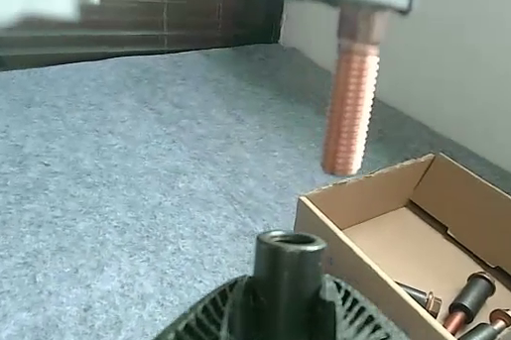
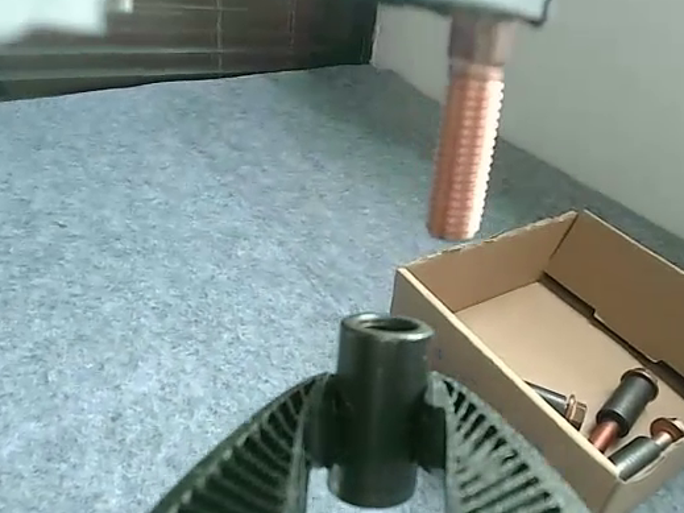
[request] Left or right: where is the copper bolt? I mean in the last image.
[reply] right
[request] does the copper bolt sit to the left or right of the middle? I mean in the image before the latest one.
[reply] right
